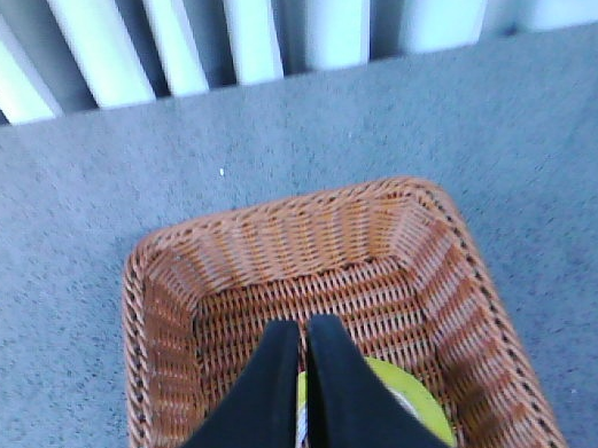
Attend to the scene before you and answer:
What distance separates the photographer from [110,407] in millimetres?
412

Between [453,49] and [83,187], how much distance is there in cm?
40.7

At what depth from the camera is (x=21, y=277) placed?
0.48 meters

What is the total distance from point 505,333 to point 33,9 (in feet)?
1.55

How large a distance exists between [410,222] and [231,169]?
189 millimetres

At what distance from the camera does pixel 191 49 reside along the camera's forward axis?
546mm

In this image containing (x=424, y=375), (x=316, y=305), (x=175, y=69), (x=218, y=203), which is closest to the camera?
(x=424, y=375)

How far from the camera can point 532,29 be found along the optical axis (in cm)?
62.1

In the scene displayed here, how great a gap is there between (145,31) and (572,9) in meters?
0.45

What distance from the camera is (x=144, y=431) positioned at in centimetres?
33.9

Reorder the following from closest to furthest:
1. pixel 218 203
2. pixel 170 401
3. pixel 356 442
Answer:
pixel 356 442 → pixel 170 401 → pixel 218 203

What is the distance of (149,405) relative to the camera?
349 millimetres

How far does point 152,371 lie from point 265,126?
0.914ft

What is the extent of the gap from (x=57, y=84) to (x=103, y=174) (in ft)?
0.37

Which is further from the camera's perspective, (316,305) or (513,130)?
(513,130)

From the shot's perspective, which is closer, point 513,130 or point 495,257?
point 495,257

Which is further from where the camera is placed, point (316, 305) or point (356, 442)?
point (316, 305)

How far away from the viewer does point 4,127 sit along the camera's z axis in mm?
576

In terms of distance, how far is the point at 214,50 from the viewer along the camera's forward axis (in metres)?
0.57

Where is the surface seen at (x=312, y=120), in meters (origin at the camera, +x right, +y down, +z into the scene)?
(0.014, -0.104, 0.563)

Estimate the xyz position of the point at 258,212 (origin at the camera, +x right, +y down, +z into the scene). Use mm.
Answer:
(-30, -8, 414)

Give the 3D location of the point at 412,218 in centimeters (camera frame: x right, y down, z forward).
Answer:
(8.7, -0.4, 42.6)

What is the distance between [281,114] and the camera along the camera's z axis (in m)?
0.57
